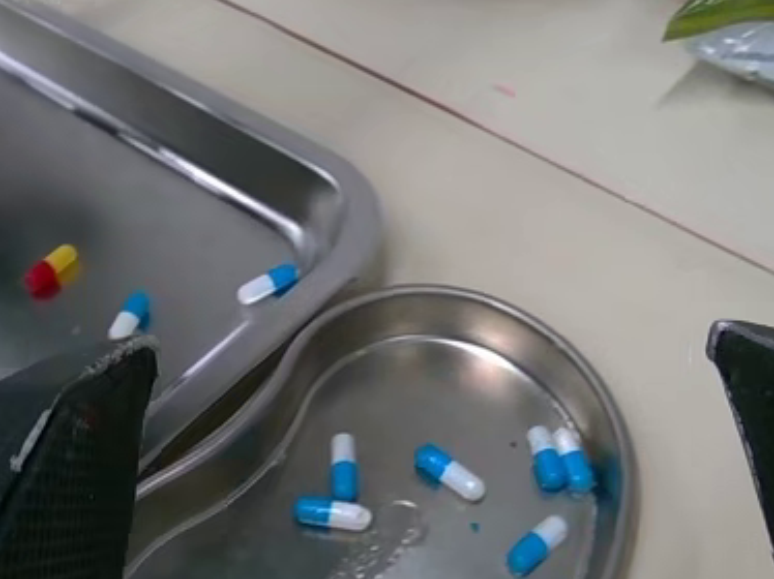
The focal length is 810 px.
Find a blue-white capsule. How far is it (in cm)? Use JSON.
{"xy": [532, 549], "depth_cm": 22.3}
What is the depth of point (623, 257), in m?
0.31
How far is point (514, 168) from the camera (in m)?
0.34
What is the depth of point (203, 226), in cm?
31.4
